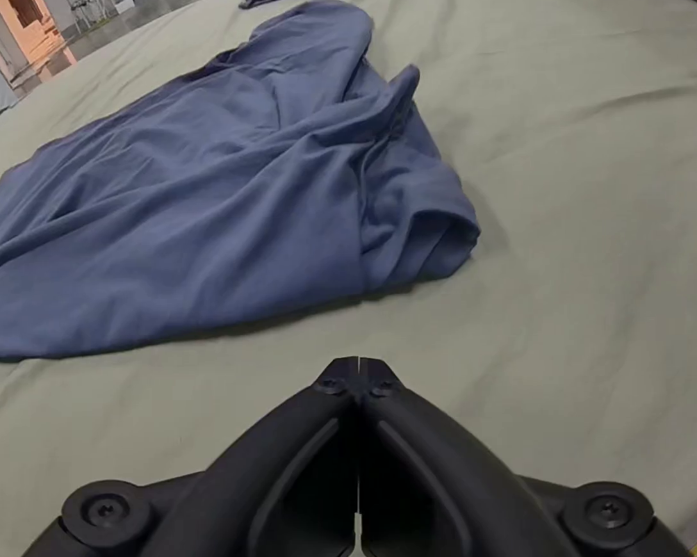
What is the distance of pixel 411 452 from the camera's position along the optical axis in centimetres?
7.4

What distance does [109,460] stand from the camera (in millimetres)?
165

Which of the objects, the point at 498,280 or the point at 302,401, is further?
the point at 498,280

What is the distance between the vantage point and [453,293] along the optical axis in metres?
0.183

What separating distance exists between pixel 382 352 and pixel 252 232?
0.096 metres

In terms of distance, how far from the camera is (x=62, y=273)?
246 mm

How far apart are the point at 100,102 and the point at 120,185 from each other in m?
0.320

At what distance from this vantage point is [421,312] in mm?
181

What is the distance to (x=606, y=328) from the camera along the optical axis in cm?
15.2

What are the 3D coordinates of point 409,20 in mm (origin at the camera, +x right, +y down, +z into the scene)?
(74, -310, 360)

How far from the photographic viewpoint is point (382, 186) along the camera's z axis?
8.00 inches

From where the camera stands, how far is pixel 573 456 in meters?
0.130

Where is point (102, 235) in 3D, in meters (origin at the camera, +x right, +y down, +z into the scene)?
(-0.199, -0.027, 0.252)

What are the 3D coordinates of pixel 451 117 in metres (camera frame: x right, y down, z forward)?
(0.079, -0.121, 0.252)

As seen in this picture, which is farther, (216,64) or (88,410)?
(216,64)

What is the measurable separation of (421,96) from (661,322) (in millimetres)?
243

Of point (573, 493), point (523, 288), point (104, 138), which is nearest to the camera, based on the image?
point (573, 493)

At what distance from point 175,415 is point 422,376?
0.421 feet

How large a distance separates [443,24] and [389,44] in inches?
3.11

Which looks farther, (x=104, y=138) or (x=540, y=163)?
(x=104, y=138)

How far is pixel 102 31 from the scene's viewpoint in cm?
360.7

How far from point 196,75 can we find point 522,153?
370mm

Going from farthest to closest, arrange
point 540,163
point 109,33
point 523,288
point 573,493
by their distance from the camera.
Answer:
1. point 109,33
2. point 540,163
3. point 523,288
4. point 573,493
